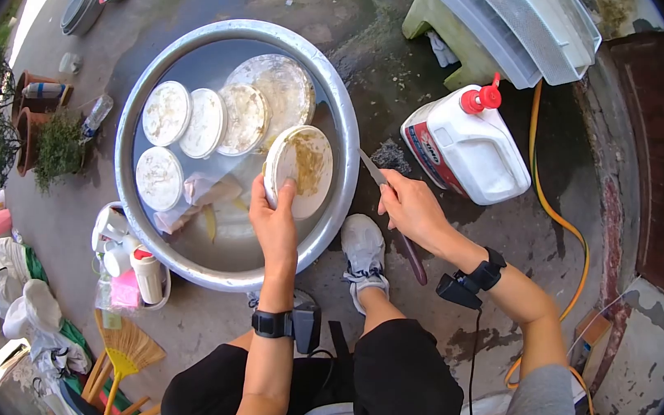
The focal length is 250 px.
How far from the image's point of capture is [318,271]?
0.63 m

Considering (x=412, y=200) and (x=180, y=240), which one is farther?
(x=180, y=240)

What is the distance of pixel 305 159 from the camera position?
0.37 m

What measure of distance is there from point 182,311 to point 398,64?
0.97 meters

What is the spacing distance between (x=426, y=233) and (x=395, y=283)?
0.38 metres

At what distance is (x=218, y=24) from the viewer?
1.179 ft

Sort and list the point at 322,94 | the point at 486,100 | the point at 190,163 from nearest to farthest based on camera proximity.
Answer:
the point at 486,100, the point at 322,94, the point at 190,163

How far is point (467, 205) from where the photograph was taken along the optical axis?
1.864ft

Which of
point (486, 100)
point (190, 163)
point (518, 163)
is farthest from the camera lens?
point (190, 163)

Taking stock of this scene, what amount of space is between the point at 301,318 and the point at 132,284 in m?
0.57

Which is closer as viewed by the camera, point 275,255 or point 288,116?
point 275,255

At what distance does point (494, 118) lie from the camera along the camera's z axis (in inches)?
11.20

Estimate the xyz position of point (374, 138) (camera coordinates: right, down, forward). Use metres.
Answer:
(0.095, -0.155, 0.546)

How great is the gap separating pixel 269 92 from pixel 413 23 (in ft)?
1.13

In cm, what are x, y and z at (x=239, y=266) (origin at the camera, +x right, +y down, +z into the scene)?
(-22.7, 14.3, 58.0)

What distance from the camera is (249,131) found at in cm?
44.1

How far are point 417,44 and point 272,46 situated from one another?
0.34 m

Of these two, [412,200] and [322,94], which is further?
[322,94]

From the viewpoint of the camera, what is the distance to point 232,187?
553 mm

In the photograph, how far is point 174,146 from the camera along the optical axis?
0.45m

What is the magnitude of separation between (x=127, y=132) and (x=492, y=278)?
2.425 feet

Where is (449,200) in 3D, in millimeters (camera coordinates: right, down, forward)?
(286, -18, 565)

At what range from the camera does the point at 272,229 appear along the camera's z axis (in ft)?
1.01
